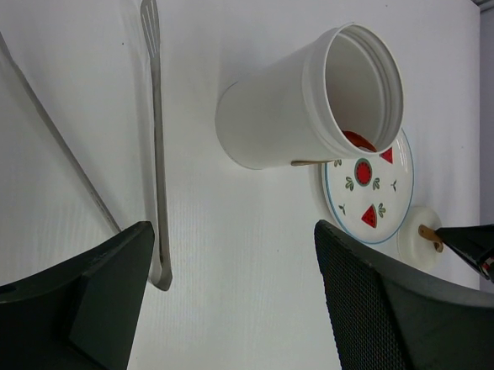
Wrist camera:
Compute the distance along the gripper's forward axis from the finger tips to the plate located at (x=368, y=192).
22.7 cm
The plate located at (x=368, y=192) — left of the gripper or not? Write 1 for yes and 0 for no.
0
